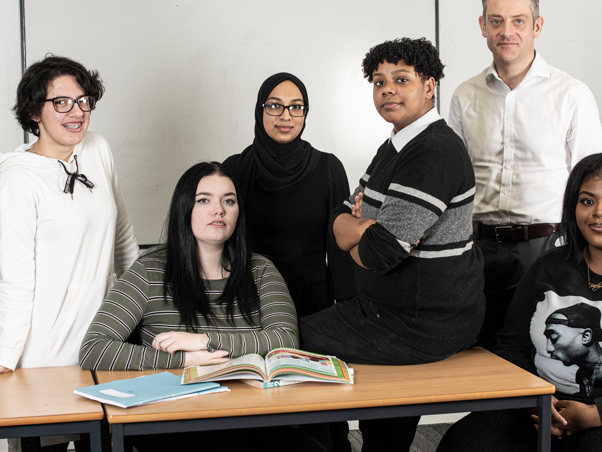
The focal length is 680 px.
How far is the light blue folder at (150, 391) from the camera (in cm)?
159.3
